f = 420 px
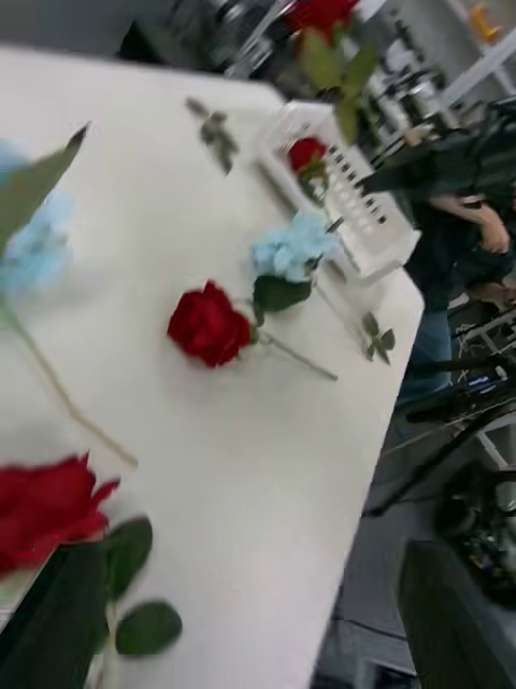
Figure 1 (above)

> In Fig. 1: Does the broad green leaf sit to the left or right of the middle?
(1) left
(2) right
(1) left
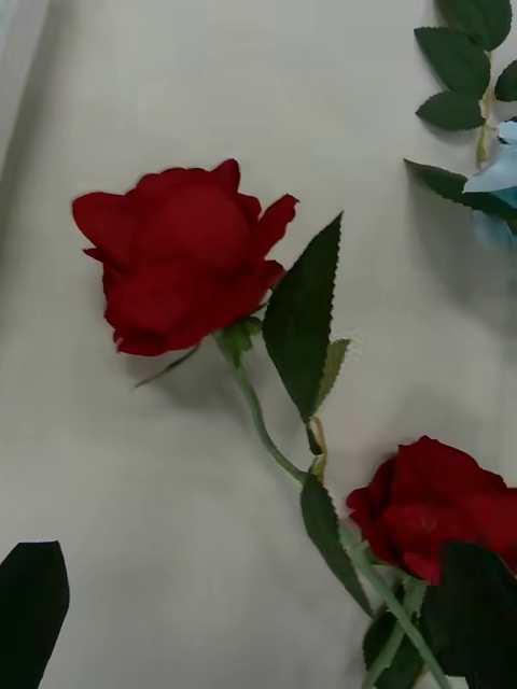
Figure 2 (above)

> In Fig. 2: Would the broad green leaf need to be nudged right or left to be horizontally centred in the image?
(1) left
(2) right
(1) left
